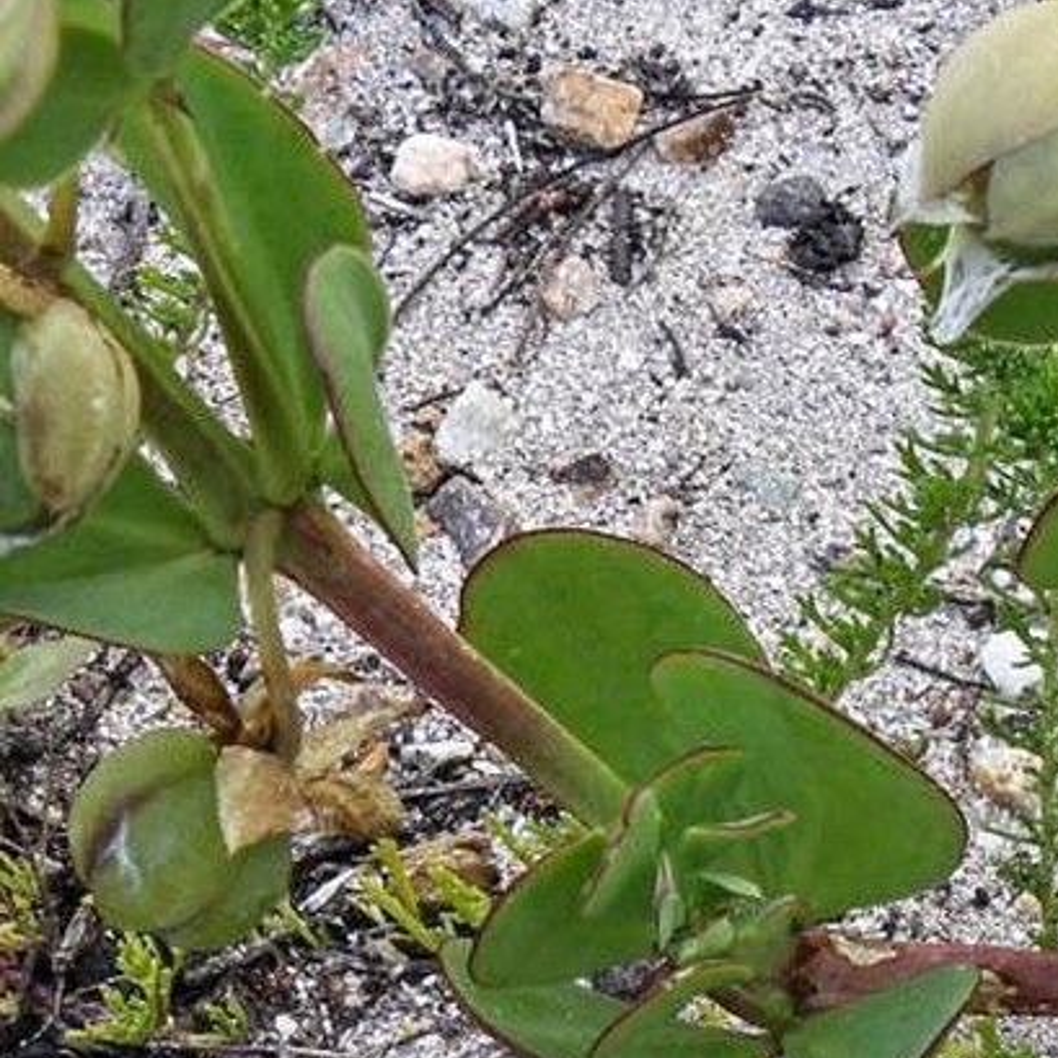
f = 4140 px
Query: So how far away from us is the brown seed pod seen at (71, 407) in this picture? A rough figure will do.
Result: 20 cm
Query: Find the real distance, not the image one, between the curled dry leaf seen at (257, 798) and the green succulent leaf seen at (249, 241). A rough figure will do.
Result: 3 cm
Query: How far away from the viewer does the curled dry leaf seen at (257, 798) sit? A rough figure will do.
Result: 23 cm
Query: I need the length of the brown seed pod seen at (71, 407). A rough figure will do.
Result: 1 cm
